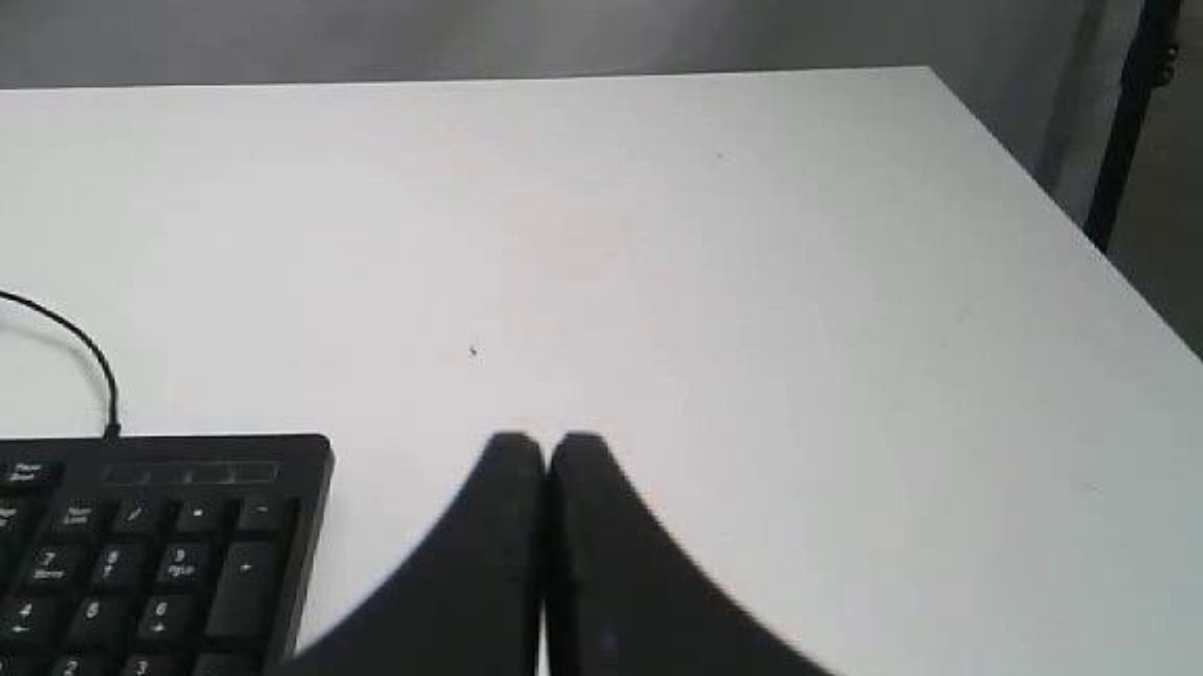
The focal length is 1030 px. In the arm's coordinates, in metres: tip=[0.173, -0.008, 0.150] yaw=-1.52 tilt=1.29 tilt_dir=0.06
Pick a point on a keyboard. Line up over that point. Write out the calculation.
Keyboard: at (78, 616)
Spot straight below the gripper: below the image
Gap right in the image: about -0.132 m
Gap up in the image: about 0.104 m
Image right, in the arm's axes = (cos(yaw), sin(yaw)) = (cos(-1.52), sin(-1.52)) = (0.051, -0.999)
Image up, in the arm's axes = (-sin(yaw), cos(yaw)) = (0.999, 0.051)
Move = gap right * image right + gap up * image up = -0.132 * (0.051, -0.999) + 0.104 * (0.999, 0.051) = (0.097, 0.137) m
New position = tip + move = (0.173, -0.008) + (0.097, 0.137) = (0.270, 0.129) m
Distance to move = sqrt(0.097^2 + 0.137^2) = 0.168 m
Lined up already (within 0.02 m)? 0.168 >= 0.02, so no
